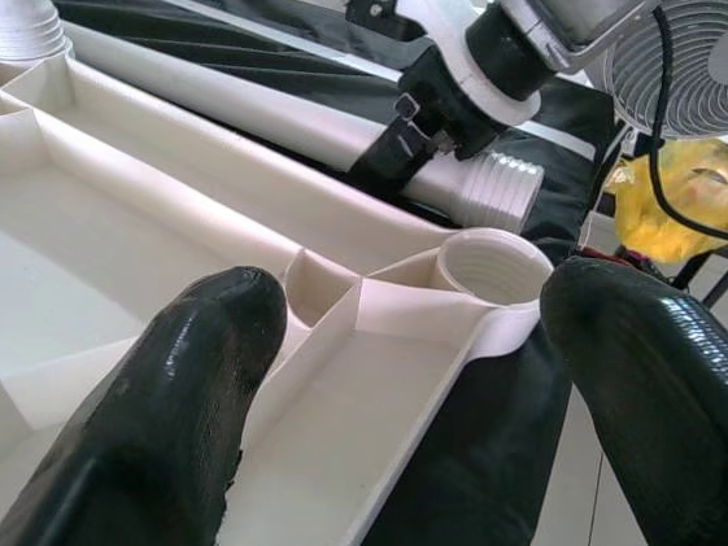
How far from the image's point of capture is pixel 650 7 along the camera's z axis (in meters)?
0.248

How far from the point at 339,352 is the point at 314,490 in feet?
0.205

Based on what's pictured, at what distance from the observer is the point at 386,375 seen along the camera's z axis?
21.7 centimetres

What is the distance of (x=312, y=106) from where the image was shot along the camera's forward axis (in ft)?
1.096

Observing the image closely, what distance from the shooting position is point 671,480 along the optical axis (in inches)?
2.60

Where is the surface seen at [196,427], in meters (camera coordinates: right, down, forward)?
(-0.020, 0.019, 0.064)

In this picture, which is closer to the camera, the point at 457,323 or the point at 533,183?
the point at 457,323

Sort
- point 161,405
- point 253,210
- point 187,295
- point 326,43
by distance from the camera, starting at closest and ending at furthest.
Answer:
point 161,405 < point 187,295 < point 253,210 < point 326,43

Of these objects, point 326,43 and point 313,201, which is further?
point 326,43

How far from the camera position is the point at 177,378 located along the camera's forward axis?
0.065 meters

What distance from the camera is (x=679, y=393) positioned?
6.4cm

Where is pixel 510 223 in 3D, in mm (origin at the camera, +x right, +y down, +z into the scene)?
(85, -28, 305)

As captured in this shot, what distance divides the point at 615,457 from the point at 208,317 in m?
0.064

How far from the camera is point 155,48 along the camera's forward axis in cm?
42.9

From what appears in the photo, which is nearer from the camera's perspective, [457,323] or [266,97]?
[457,323]

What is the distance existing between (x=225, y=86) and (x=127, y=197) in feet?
0.382

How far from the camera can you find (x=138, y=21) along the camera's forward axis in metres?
0.465

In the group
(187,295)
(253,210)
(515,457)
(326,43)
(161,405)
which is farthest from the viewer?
(326,43)

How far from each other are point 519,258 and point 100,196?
21.5cm

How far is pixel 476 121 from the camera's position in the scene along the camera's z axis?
0.940ft

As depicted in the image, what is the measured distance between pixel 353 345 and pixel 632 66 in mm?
379

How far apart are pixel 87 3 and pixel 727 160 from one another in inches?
37.16

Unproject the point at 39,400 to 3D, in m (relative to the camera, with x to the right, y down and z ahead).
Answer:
(-0.116, 0.046, 0.189)
